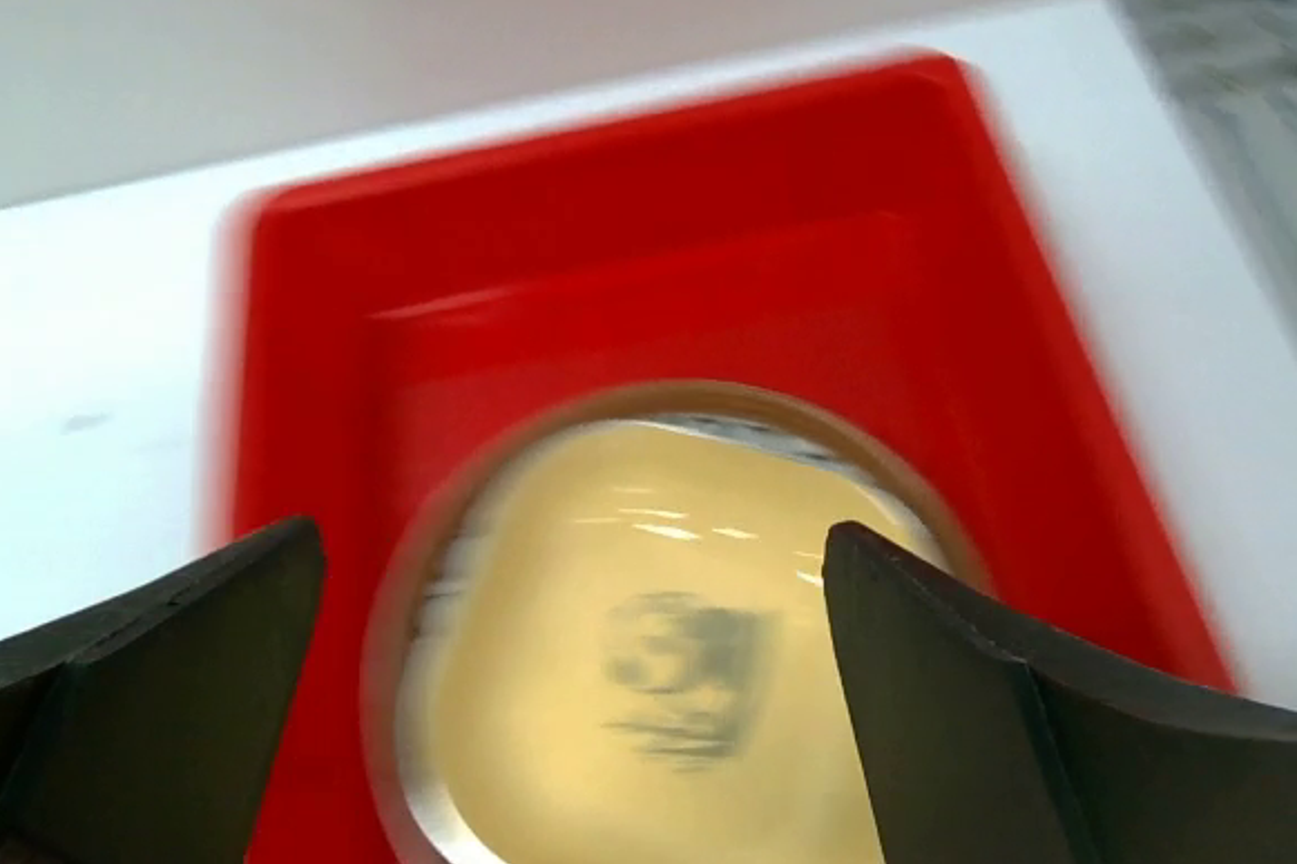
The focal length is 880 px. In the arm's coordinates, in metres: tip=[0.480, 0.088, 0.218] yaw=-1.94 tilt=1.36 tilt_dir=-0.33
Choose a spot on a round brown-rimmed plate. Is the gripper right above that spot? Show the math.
Round brown-rimmed plate: at (615, 746)
Spot straight below the gripper: (665, 695)
Offset right in the picture ≈ -0.016 m
Offset up in the picture ≈ -0.015 m
Picture right, in the arm's axes = (cos(yaw), sin(yaw)) = (cos(-1.94), sin(-1.94)) = (-0.361, -0.933)
Picture up, in the arm's axes = (-sin(yaw), cos(yaw)) = (0.933, -0.361)
Move = offset right × picture right + offset up × picture up = -0.016 × (-0.361, -0.933) + (-0.015) × (0.933, -0.361) = (-0.008, 0.020) m
Goal = tip + move = (0.480, 0.088) + (-0.008, 0.020) = (0.472, 0.108) m
Distance to move = √((-0.008)² + 0.020²) = 0.022 m
Lined up (within 0.02 m)? 0.022 ≥ 0.02, so no
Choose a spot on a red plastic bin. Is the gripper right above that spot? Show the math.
Red plastic bin: at (829, 228)
Spot straight below the gripper: (665, 695)
Offset right in the picture ≈ 0.073 m
Offset up in the picture ≈ 0.204 m
Picture right, in the arm's axes = (cos(yaw), sin(yaw)) = (cos(-1.94), sin(-1.94)) = (-0.361, -0.933)
Picture up, in the arm's axes = (-sin(yaw), cos(yaw)) = (0.933, -0.361)
Move = offset right × picture right + offset up × picture up = 0.073 × (-0.361, -0.933) + 0.204 × (0.933, -0.361) = (0.164, -0.142) m
Goal = tip + move = (0.480, 0.088) + (0.164, -0.142) = (0.644, -0.054) m
Distance to move = √(0.164² + (-0.142)²) = 0.217 m
Lined up (within 0.02 m)? 0.217 ≥ 0.02, so no
